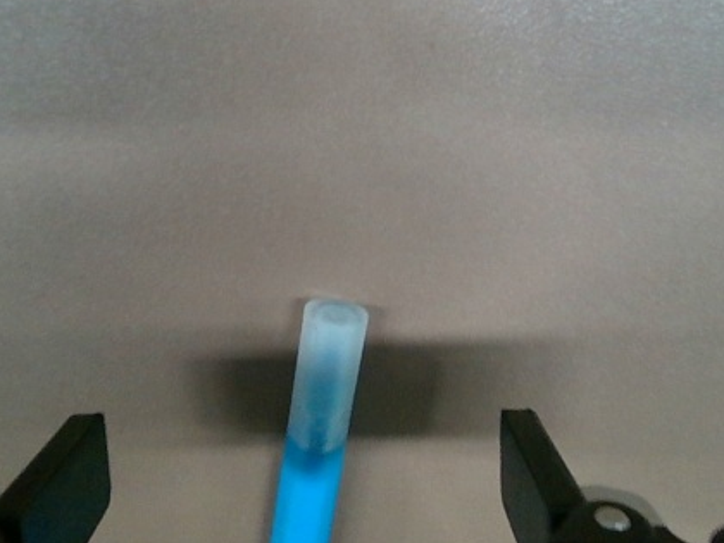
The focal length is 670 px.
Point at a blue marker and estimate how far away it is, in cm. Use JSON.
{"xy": [335, 324], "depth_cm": 16.0}
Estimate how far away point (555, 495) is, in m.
0.114
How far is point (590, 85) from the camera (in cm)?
14.7
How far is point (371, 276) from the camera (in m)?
0.161
